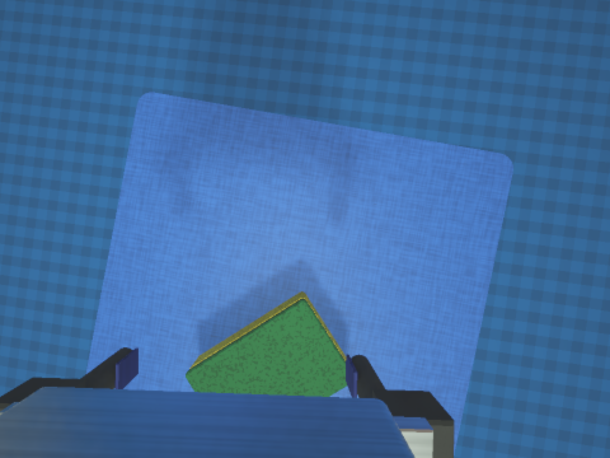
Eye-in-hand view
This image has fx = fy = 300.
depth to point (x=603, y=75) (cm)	22.7
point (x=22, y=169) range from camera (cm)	21.0
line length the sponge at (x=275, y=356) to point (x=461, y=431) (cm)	14.9
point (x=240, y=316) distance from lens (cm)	21.6
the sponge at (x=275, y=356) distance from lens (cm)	18.9
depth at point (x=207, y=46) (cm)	21.6
